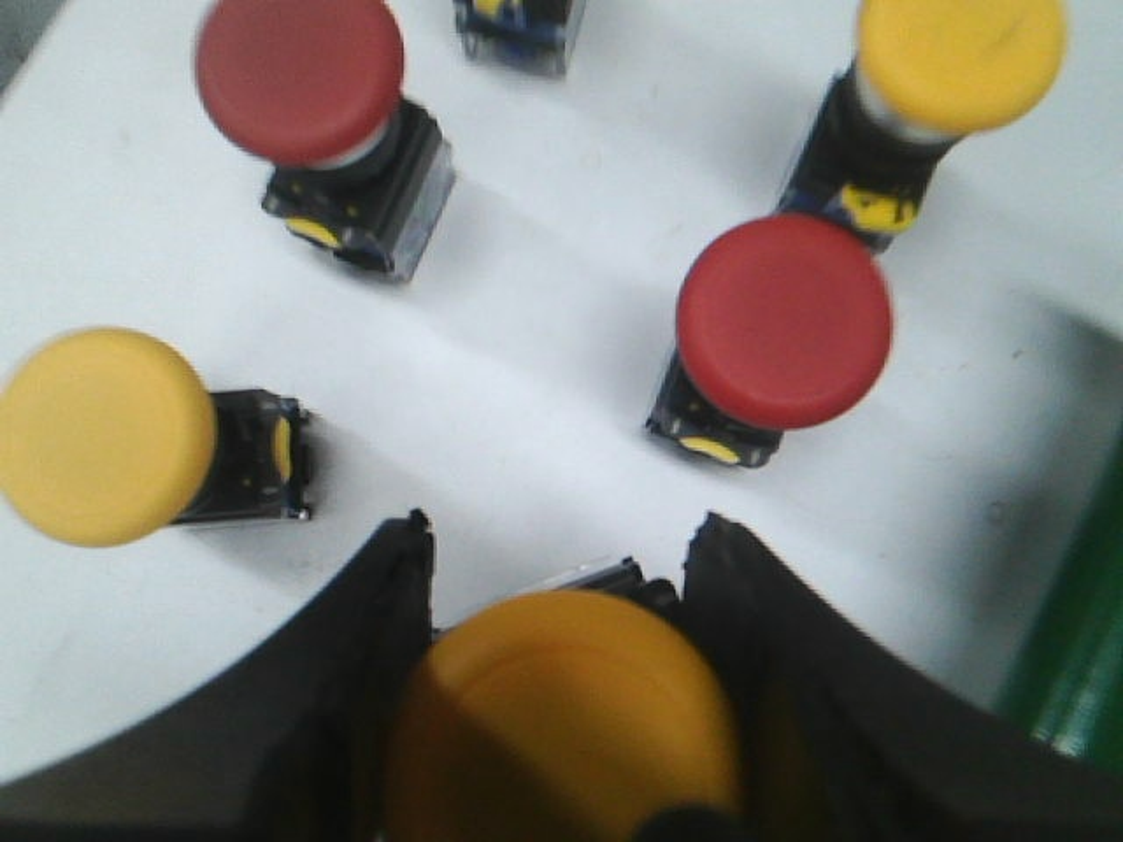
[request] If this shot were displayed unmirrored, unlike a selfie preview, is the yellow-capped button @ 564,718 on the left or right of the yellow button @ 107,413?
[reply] Right
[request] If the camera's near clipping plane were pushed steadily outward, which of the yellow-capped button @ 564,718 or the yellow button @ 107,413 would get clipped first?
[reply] The yellow-capped button
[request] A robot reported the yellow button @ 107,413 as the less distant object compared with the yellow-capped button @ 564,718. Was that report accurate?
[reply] No
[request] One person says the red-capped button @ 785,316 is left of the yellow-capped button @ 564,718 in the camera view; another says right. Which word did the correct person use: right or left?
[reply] Right
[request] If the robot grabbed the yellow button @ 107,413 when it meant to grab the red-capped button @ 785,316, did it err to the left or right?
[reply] Left
